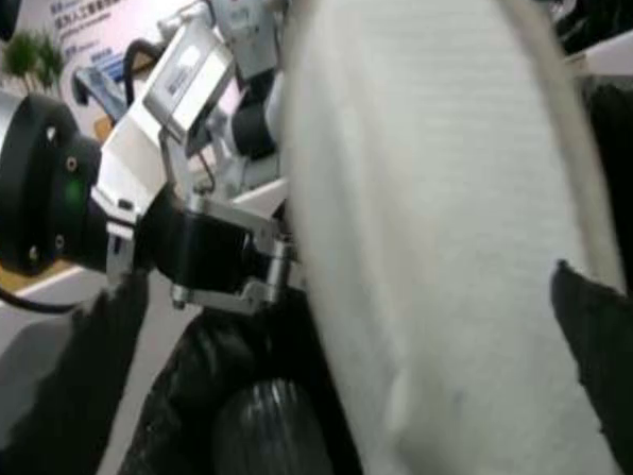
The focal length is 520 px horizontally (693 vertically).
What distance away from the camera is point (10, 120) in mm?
245

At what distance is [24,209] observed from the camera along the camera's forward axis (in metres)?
0.24

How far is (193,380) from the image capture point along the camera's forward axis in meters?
0.27

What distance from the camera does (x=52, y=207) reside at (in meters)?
0.25

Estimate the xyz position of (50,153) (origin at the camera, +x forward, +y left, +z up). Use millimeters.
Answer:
(248, 127, 30)

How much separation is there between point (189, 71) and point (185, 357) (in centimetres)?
11.3

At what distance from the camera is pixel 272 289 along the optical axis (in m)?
0.27

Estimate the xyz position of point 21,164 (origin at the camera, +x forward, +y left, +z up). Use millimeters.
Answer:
(240, 137, 25)

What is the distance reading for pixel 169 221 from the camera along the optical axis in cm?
25.3

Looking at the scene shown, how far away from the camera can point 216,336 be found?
279mm

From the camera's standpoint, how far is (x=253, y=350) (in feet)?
0.91

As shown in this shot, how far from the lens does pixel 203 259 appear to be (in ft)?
0.84

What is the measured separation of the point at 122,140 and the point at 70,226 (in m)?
0.04

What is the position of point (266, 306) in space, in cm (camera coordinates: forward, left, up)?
(27.1, 2.7, -2.8)
